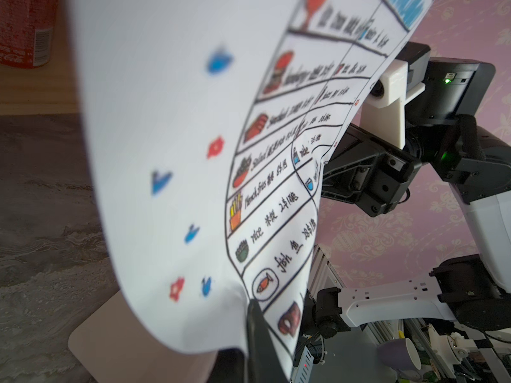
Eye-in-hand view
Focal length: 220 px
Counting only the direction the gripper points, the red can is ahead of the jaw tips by 150 millimeters.
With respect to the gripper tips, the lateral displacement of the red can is 199 millimeters to the left.
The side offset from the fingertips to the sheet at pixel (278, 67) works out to 8 millimeters to the right.
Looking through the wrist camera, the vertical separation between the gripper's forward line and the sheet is 89 millimeters up.
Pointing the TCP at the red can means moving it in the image up.
